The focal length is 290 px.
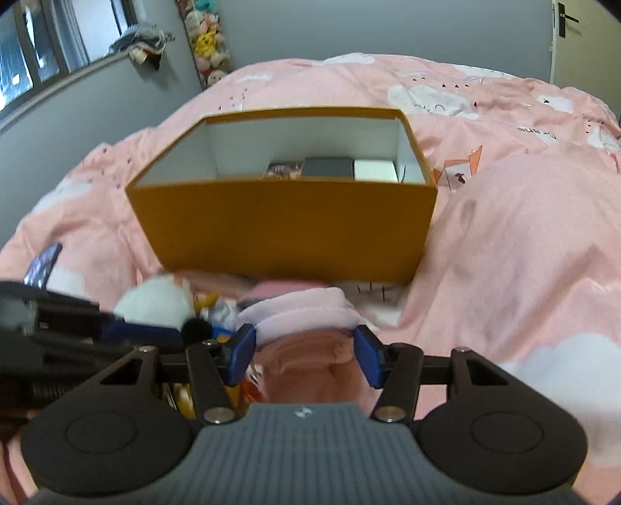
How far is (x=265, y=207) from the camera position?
244mm

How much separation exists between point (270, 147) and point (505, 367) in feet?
1.35

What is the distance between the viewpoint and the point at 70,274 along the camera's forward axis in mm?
252

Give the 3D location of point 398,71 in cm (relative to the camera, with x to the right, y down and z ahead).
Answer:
(31.7, -64.0, 79.4)

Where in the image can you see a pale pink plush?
(306,317)

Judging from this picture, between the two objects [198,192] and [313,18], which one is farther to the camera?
[313,18]

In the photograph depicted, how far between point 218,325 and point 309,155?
296 mm

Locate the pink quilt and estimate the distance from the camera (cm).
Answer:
(523,253), 17.3 cm

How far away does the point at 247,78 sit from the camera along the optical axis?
3.176 ft

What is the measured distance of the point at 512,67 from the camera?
122.2 centimetres

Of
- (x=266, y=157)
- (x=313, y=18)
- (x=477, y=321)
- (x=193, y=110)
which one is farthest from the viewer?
(x=313, y=18)

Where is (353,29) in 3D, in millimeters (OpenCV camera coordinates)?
(327, -1544, 1464)

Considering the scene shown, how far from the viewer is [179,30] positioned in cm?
148.2

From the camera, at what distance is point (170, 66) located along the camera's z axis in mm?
1541

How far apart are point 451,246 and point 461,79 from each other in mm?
820

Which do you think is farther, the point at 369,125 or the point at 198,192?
the point at 369,125

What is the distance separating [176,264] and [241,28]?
2.18 metres

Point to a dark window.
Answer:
[23,65]

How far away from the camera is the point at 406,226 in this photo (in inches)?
9.40

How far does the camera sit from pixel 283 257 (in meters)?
0.29
